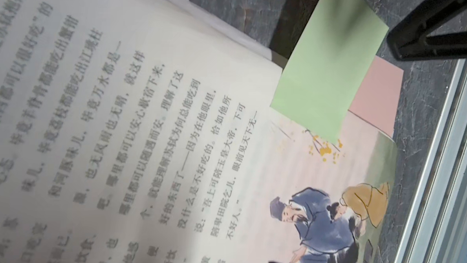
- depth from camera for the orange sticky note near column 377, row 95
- 190 millimetres.
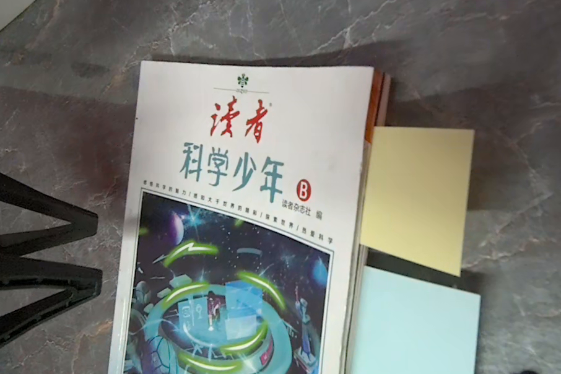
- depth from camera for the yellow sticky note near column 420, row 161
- 195 millimetres.
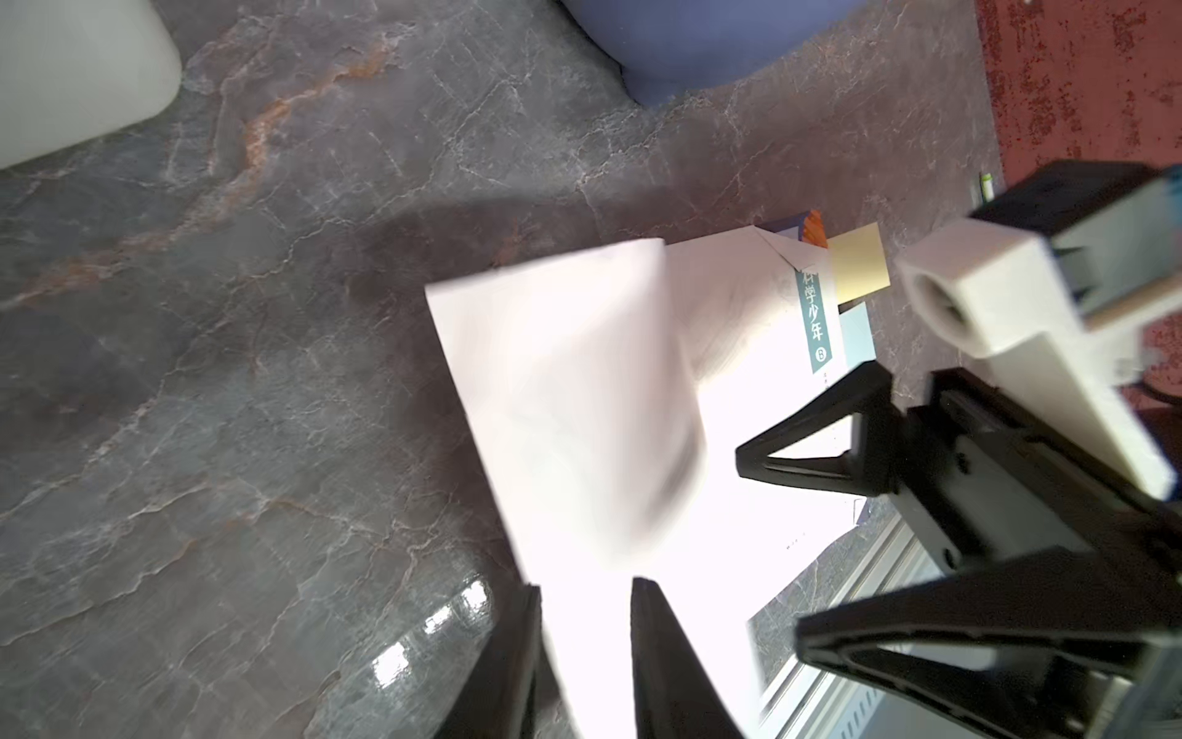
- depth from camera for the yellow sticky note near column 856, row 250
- 351 millimetres.
